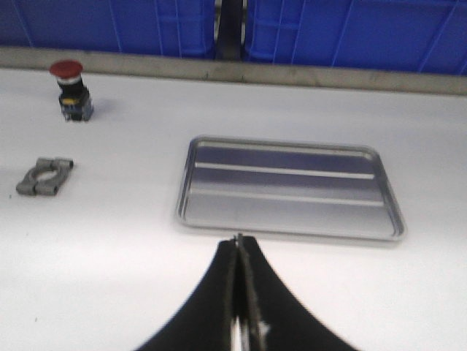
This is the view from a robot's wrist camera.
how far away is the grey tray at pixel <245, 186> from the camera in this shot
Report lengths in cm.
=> From where the picture was taken, the grey tray at pixel <245, 186> is about 40.8 cm away.
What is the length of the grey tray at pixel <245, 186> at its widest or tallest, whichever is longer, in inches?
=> Lengthwise, the grey tray at pixel <245, 186> comes in at around 9.2 in.
